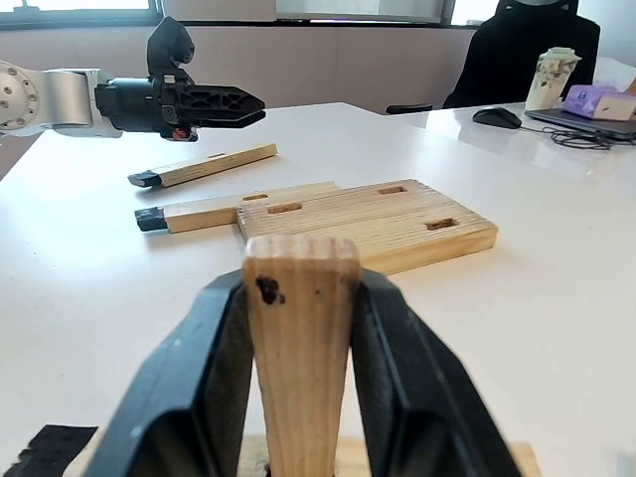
The surface at 80,197 vs the pale slotted wooden board at 397,223, which is nearer the lens?
A: the surface at 80,197
B: the pale slotted wooden board at 397,223
B
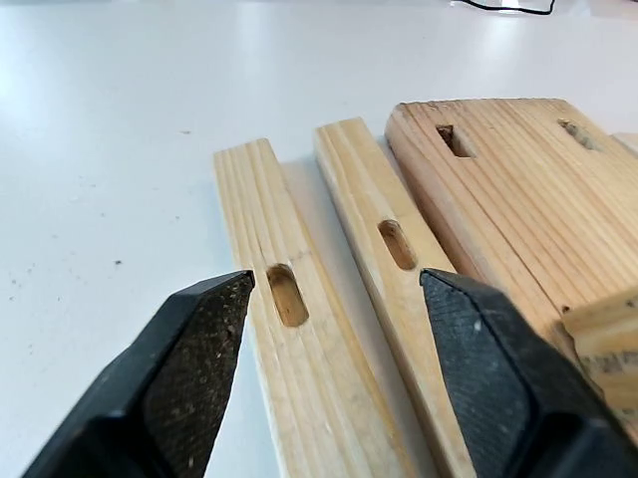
The outer leg at 298,378 vs the surface at 90,185, which is nearer the lens?
A: the surface at 90,185
B: the outer leg at 298,378
B
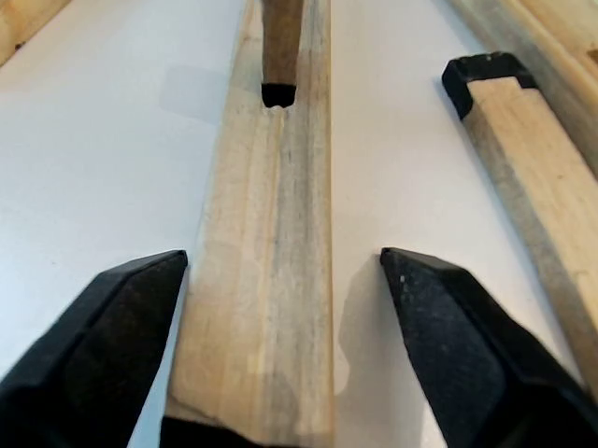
The surface at 318,164 vs the surface at 219,381, which is nearer the lens?
A: the surface at 318,164
B: the surface at 219,381
B
